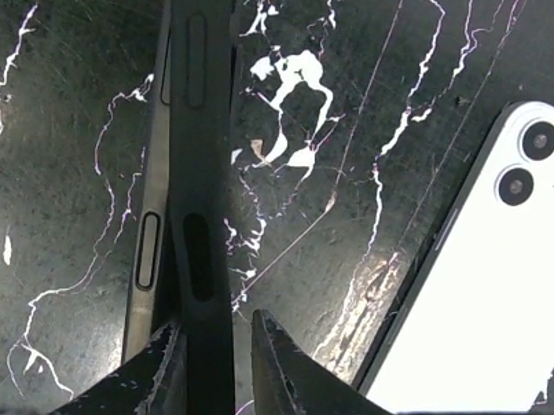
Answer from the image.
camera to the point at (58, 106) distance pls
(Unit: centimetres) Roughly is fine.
17 cm
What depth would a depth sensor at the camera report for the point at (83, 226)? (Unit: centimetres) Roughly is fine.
18 cm
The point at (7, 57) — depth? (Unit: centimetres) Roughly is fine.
17 cm
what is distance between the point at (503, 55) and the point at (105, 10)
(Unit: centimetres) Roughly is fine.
14 cm
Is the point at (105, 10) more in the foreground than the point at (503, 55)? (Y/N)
Y
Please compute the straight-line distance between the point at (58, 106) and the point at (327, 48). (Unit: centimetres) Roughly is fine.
9 cm
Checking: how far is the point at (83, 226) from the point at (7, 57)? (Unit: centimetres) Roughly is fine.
6 cm
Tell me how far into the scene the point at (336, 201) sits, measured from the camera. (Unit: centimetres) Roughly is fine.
20 cm
